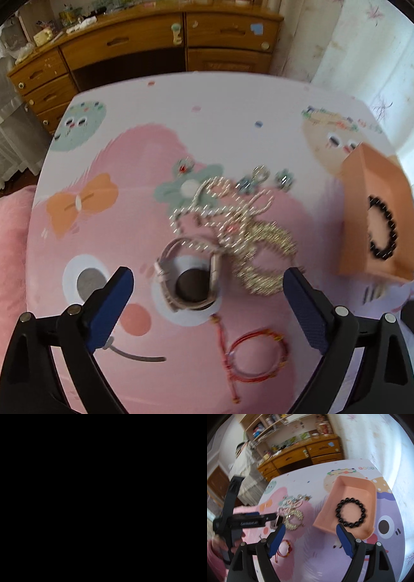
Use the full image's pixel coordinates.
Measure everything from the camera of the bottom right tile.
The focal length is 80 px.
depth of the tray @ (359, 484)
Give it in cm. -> 21.4 centimetres
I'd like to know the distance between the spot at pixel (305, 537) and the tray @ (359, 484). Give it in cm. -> 23.6 centimetres
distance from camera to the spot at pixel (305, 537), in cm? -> 21.2 centimetres
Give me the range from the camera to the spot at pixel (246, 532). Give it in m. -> 0.325 metres
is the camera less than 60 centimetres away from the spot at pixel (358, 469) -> Yes
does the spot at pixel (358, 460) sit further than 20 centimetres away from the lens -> Yes
